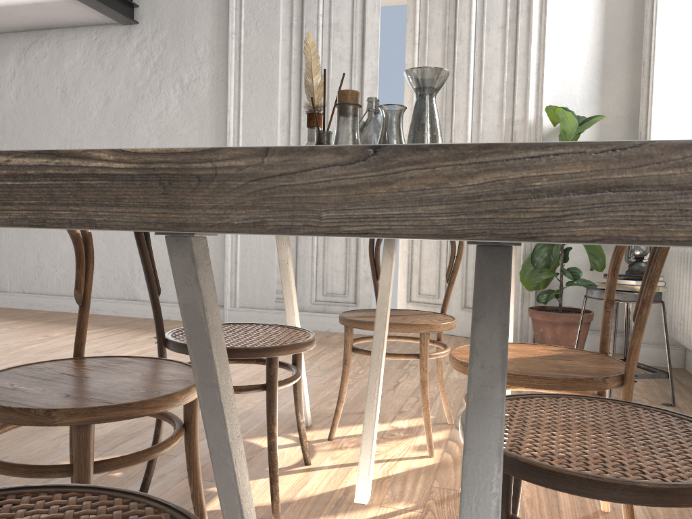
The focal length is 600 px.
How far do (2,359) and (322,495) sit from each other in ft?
8.13

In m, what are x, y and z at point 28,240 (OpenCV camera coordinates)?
(-2.85, -0.22, 5.39)

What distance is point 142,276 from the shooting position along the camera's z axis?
16.6ft

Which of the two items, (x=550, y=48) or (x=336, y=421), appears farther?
(x=550, y=48)

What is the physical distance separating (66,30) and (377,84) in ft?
9.28

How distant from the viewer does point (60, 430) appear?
2.21 meters

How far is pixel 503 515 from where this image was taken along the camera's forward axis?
34.1 inches

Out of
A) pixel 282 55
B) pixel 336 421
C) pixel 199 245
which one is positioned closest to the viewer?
pixel 199 245

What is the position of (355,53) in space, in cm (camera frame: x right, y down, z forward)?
(7, -160, 452)

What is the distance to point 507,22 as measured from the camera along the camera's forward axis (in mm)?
4254

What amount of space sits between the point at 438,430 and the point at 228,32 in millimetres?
3651

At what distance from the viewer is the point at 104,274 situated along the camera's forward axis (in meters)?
5.18

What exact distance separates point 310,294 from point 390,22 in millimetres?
40673

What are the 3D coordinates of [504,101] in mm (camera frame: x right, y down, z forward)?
(1133, -1165, 4284)

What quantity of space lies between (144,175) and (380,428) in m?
2.24

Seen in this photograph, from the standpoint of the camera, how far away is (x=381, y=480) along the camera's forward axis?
1.84m

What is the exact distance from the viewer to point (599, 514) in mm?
1648

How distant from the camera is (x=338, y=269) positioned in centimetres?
463

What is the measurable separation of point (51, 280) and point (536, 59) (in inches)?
173

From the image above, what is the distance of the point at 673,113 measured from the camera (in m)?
3.58

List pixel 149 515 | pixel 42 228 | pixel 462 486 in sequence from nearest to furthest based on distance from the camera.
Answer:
pixel 42 228, pixel 462 486, pixel 149 515

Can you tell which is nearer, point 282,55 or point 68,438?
point 68,438

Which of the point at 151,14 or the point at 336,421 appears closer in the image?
the point at 336,421
